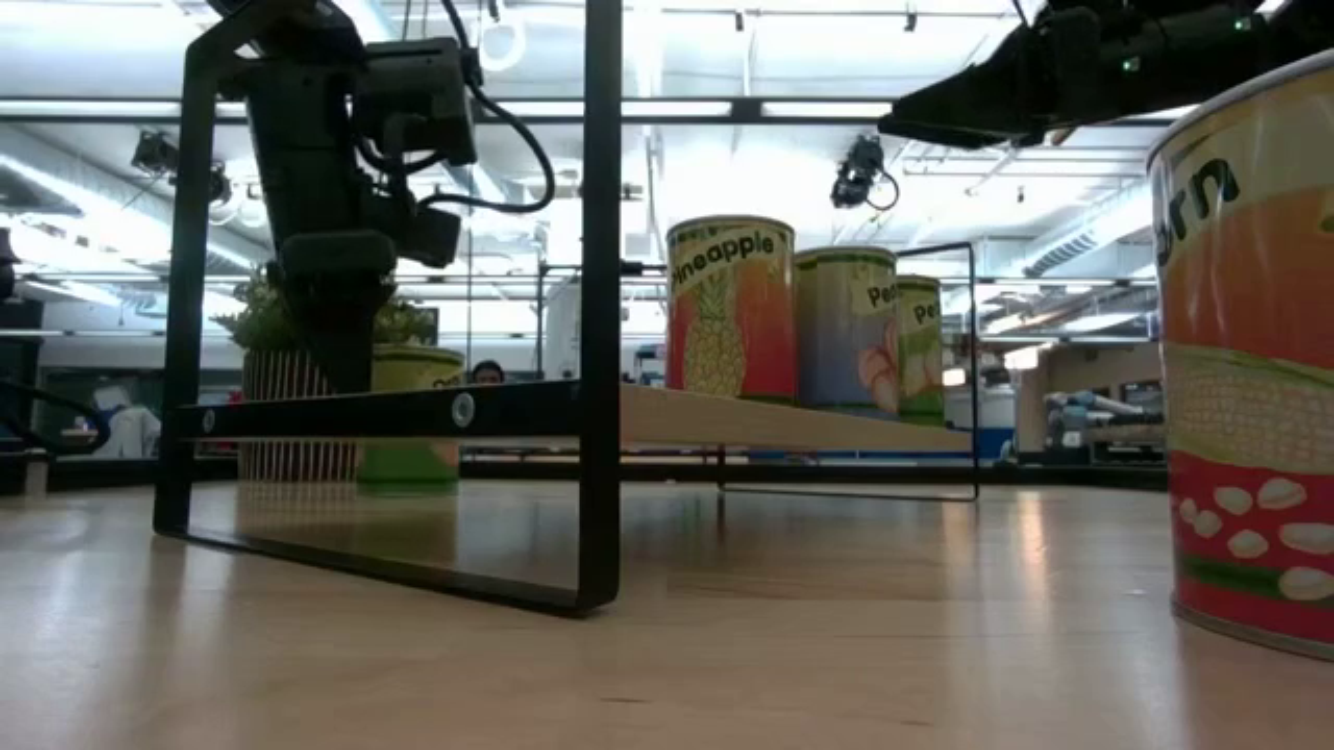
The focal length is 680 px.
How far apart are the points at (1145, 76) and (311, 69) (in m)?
0.50
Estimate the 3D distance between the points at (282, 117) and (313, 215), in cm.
5.8
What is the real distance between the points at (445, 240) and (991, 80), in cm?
34.8
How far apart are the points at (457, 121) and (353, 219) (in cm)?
8.8
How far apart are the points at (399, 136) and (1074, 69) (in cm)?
38.3
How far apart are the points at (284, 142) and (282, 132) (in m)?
0.006
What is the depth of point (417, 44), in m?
0.43
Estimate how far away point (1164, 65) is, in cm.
39.7
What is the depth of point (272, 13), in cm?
39.7
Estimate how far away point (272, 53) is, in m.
0.43
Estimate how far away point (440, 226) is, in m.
0.44
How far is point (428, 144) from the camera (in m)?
0.43
